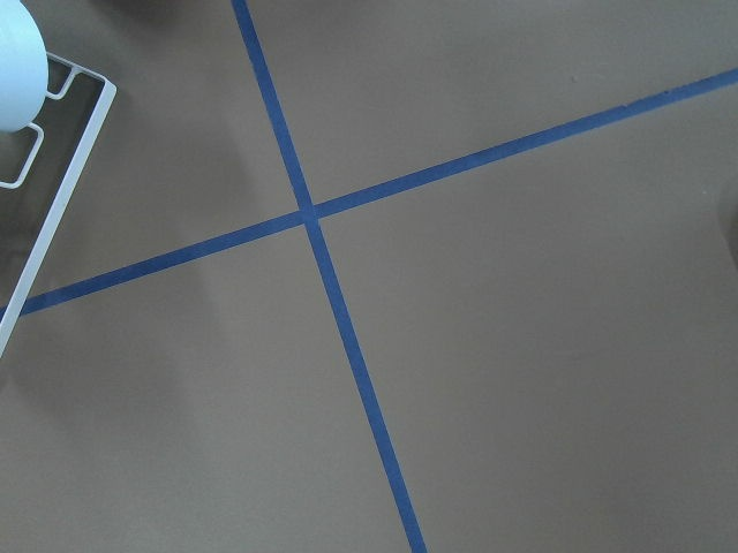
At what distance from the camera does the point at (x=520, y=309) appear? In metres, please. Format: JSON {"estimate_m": 0.372}
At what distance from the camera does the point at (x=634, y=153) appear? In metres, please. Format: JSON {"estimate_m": 0.376}
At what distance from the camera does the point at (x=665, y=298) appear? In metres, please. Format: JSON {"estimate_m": 0.374}
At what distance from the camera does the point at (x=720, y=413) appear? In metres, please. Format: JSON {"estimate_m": 0.374}
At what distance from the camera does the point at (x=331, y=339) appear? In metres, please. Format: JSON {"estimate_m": 0.370}
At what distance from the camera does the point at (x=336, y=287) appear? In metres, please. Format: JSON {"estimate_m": 0.371}
